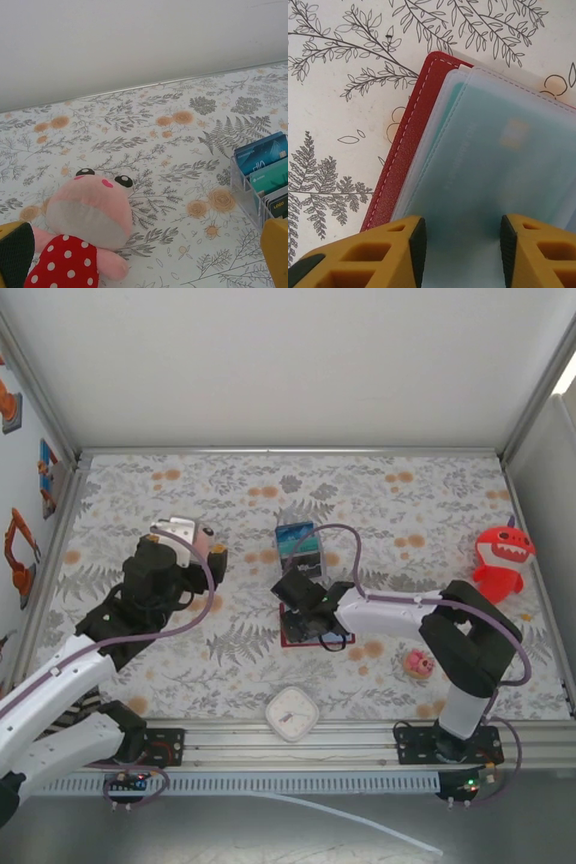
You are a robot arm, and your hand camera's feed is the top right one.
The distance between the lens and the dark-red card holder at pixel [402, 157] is 10.1 cm.
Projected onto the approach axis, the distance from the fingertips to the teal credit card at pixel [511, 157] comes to 0.9 cm.
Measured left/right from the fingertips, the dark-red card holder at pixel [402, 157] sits 2.5 cm left.
